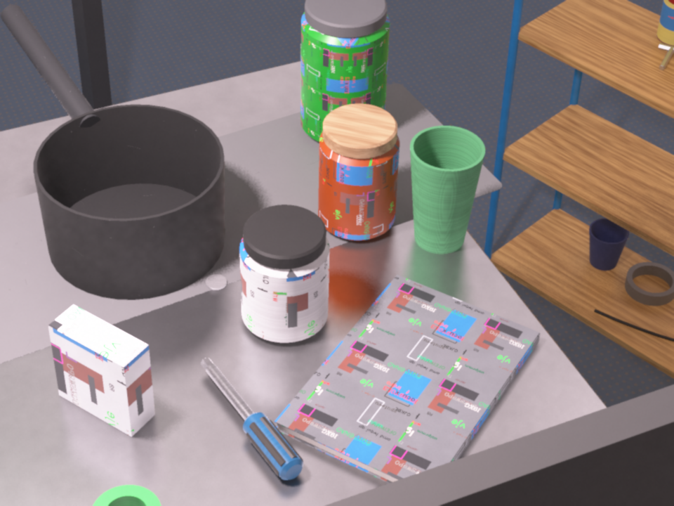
Query: How much distance separates the camera from the pot at (124, 183) in feet?
Result: 4.5 ft.
Query: What's the length of the vector from the cup at (444, 187) to the pot at (124, 183) in feet?
Result: 1.1 ft.
Query: Is the cup at (444, 187) nearer the camera than the surface at (659, 7), or is it the reverse?
Result: The cup at (444, 187).
Query: I'd like the distance from the camera to the surface at (537, 259). (in feet)
Result: 8.9 ft.
Query: how far away is the screwdriver at (260, 429) from the camera in this shot
(in feet)
Result: 3.7 ft.
Query: Q: distance between the screwdriver at (260, 429) and the jar at (358, 171) in feet?
Result: 0.9 ft.
Query: The jar at (358, 171): more than 2 ft from the lens or not?
Result: Yes.
Query: How much distance lies between the surface at (580, 53) and the surface at (359, 166), point to point in feet?
Result: 3.8 ft.
